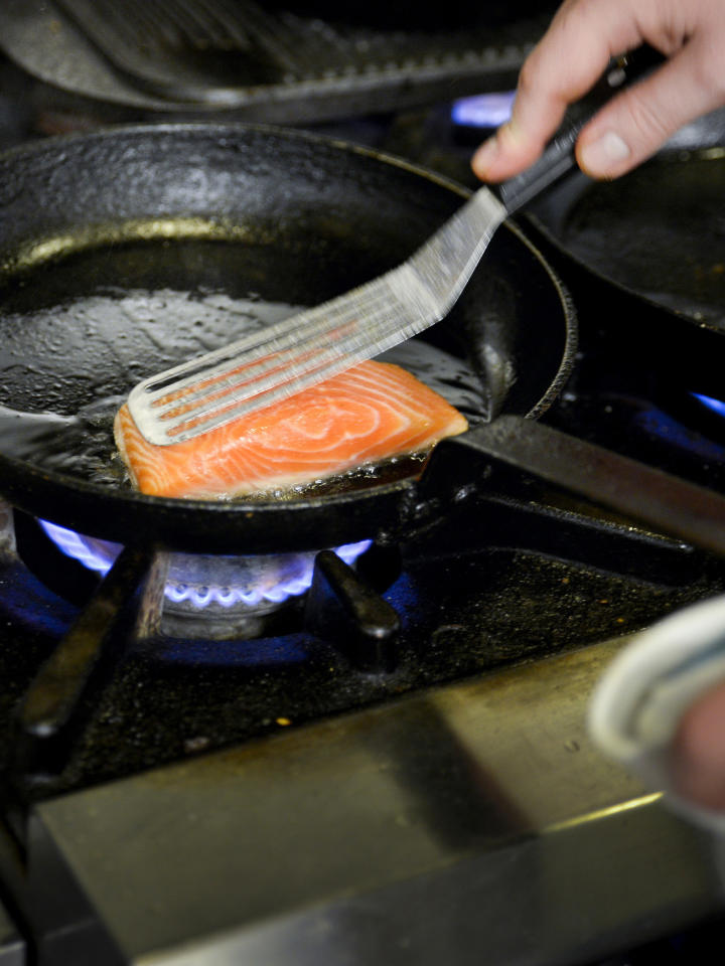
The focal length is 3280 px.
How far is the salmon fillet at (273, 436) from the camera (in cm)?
114.9
